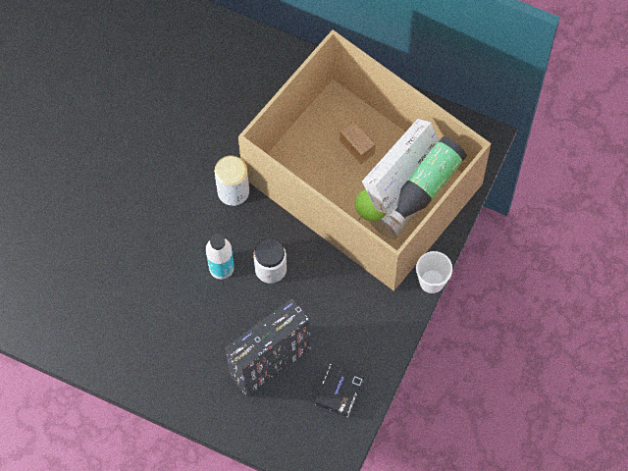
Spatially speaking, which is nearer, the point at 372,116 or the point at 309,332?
the point at 309,332

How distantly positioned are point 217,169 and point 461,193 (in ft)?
1.63

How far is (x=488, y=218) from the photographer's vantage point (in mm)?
4675

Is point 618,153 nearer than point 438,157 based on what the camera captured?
No

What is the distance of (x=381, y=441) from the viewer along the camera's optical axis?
14.712 ft

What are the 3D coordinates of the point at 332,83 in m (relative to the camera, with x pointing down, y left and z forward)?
(-0.322, -0.039, 3.994)

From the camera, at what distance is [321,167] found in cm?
392.9

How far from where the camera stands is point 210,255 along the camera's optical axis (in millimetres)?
3740

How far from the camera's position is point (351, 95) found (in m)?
3.98

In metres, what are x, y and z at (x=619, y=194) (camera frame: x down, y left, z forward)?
(-0.102, -0.764, 4.694)

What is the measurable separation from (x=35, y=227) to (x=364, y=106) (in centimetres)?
73.4

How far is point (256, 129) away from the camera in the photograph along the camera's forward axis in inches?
148.18

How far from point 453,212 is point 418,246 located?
0.451 feet

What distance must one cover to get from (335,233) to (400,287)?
18.2 centimetres

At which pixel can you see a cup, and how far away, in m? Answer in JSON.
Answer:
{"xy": [434, 271], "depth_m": 3.848}

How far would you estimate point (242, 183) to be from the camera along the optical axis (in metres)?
3.81

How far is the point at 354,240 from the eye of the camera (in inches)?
147.47

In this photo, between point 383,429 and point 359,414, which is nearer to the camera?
point 359,414
